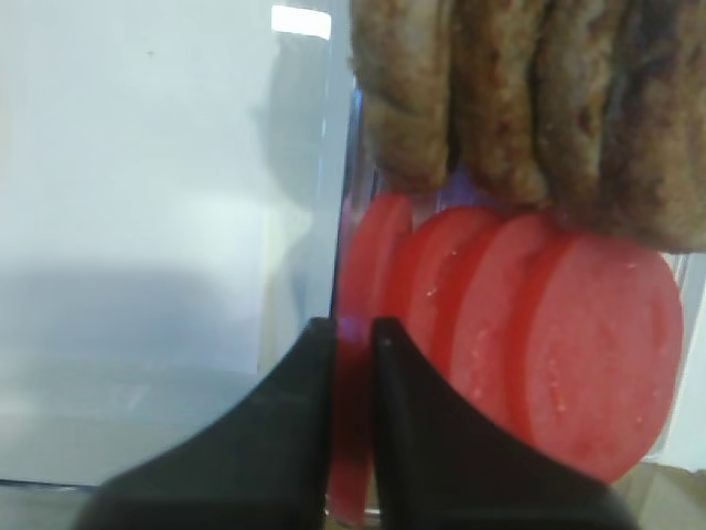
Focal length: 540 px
The range from the camera to the surface at (669, 135) is 116 millimetres.
When the surface at (632, 158) and the surface at (327, 115) are compared by camera distance, the farther is the surface at (327, 115).
Given the surface at (534, 299) and the surface at (152, 175), the farther one from the lens is the surface at (152, 175).
From the lens, the surface at (182, 95) is about 173 millimetres away.
The depth of the surface at (200, 172) is 177 millimetres.
